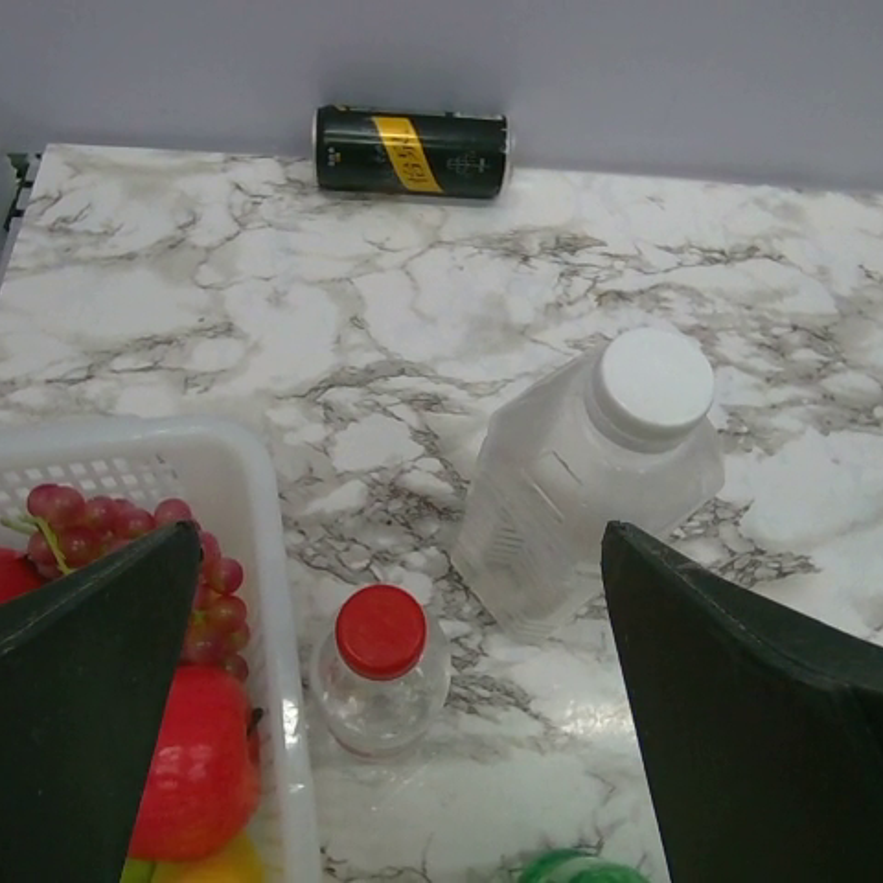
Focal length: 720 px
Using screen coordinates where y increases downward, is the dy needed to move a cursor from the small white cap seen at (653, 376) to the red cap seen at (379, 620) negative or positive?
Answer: positive
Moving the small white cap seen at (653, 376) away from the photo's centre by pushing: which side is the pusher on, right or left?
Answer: left
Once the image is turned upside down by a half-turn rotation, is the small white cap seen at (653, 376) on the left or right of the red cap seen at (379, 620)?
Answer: left
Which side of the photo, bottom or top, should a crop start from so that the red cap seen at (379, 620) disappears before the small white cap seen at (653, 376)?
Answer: bottom
